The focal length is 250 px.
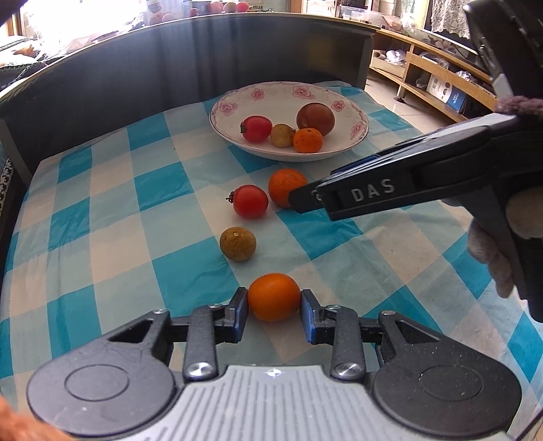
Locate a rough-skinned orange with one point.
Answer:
(287,187)

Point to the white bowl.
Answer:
(238, 101)

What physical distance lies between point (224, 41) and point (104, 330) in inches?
14.20

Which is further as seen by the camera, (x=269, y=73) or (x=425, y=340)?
(x=269, y=73)

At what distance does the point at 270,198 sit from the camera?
22.0 centimetres

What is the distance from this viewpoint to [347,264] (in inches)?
7.53

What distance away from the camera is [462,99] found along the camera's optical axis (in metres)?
0.82

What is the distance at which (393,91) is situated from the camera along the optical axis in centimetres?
123.9

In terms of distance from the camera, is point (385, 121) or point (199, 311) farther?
point (385, 121)

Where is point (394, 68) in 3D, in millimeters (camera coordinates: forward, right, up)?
(1073, 678, 938)

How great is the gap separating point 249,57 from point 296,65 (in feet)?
0.28

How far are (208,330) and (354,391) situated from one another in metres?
0.05

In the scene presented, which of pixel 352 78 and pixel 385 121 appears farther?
pixel 352 78

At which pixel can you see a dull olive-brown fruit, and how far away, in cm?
[238,243], 17.7 cm

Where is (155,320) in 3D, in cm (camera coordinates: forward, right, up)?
(8.6, -4.5, -3.3)

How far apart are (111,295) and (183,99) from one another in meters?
0.29

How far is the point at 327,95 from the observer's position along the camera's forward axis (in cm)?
30.6

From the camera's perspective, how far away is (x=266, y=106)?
31.2 cm

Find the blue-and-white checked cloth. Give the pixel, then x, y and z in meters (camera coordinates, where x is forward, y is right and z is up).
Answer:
[112,216], at (0.208, -0.156, 0.018)

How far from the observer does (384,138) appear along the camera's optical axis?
0.987 ft

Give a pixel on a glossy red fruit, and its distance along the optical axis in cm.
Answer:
[251,200], 20.2 cm

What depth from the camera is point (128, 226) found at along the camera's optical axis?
203 millimetres
